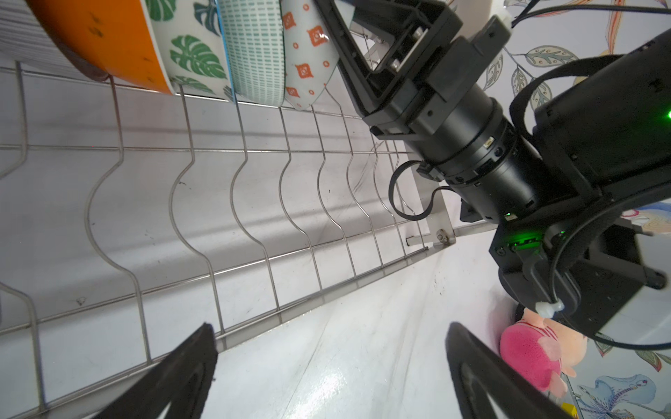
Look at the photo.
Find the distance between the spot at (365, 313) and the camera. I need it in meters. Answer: ~0.269 m
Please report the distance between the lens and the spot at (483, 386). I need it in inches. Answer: ~2.9 in
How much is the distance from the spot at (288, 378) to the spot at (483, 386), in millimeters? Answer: ~182 mm
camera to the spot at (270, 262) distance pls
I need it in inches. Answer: ~8.6 in
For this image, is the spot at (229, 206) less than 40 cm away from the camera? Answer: yes
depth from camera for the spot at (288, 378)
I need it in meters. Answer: ~0.207 m
